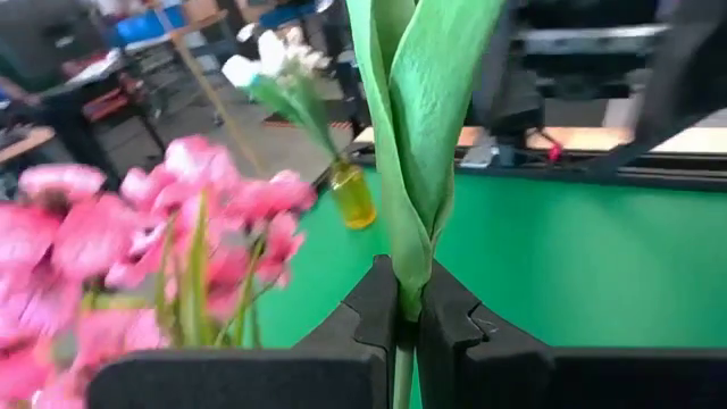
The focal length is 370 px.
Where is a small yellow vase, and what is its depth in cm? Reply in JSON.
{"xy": [349, 188], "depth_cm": 61.2}
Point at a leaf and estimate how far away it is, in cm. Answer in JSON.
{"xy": [450, 27], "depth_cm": 7.3}
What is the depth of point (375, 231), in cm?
63.8
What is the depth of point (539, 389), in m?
0.04
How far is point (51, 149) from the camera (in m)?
2.46
